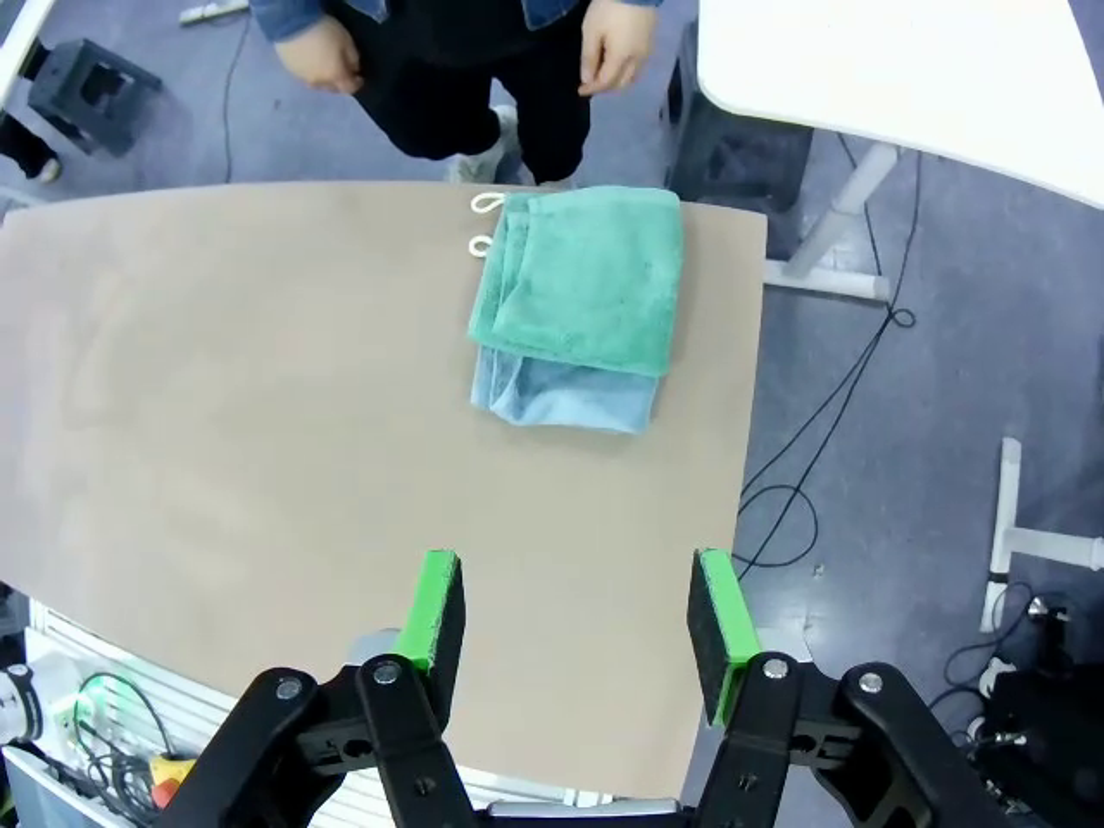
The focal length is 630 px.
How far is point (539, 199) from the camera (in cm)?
57.8
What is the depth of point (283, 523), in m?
0.621
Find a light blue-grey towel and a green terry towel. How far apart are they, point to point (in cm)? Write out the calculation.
Light blue-grey towel: at (526, 388), depth: about 57.5 cm
Green terry towel: at (583, 263), depth: about 55.0 cm
Difference across the image: about 12.4 cm
Depth difference = 57.5 - 55.0 = 2.5 cm
Distance = sqrt(difference across the image^2 + depth difference^2) = sqrt(12.4^2 + 2.5^2) = 12.6 cm
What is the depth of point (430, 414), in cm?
60.9
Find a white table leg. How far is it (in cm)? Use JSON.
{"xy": [799, 275], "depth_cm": 137.5}
